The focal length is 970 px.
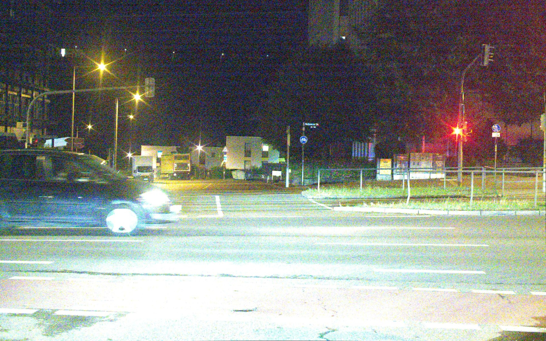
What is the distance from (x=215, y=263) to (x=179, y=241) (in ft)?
10.6

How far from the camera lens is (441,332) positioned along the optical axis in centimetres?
895

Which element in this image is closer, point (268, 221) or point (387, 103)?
point (268, 221)

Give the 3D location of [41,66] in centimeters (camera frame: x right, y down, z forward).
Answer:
(-1754, -767, 7447)

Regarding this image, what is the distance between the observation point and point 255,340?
329 inches

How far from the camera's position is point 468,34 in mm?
56792

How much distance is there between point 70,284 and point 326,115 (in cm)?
4721

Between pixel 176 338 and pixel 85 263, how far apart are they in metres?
5.75

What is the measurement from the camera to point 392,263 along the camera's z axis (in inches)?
563

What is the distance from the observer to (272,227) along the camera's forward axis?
20.5 metres

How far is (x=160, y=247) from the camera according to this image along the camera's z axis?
16155 mm

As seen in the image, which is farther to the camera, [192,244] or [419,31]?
[419,31]

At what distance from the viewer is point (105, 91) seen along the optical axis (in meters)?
52.4

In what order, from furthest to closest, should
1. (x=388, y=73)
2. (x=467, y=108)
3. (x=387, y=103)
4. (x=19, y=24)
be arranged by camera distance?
(x=19, y=24)
(x=387, y=103)
(x=388, y=73)
(x=467, y=108)

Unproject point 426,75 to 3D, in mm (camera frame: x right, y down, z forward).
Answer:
(8299, -4871, 52114)

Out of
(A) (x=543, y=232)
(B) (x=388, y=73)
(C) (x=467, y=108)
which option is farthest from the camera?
(B) (x=388, y=73)

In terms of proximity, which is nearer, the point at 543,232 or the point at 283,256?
the point at 283,256

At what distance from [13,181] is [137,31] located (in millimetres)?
13802

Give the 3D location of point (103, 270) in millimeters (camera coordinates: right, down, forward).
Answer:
(-2236, 1375, 12996)

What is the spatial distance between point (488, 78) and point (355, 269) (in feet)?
143

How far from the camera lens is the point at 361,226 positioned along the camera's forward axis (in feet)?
68.1

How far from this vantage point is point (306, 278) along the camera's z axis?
1267 centimetres

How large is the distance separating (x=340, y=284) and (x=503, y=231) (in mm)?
8620
